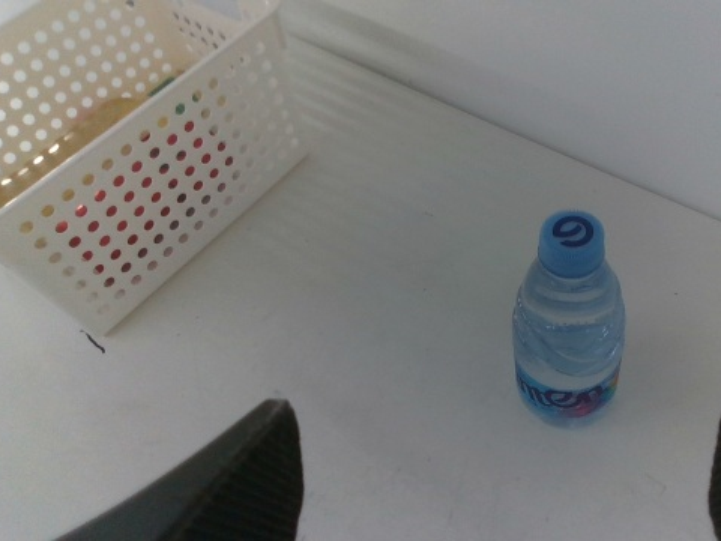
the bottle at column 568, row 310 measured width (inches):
2.4
